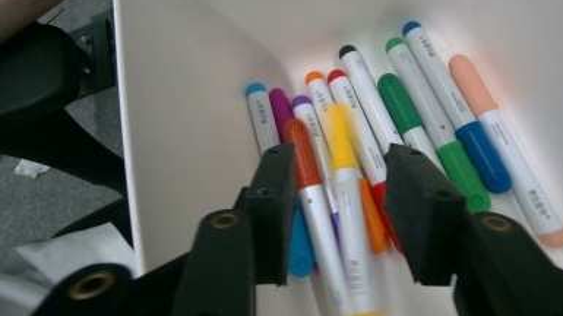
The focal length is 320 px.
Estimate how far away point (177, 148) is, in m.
0.115
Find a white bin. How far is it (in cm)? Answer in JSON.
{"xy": [223, 29], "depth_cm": 18.3}
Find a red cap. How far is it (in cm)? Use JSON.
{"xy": [296, 130], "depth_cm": 21.4}
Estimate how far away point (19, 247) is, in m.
0.344
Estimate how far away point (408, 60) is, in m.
0.220
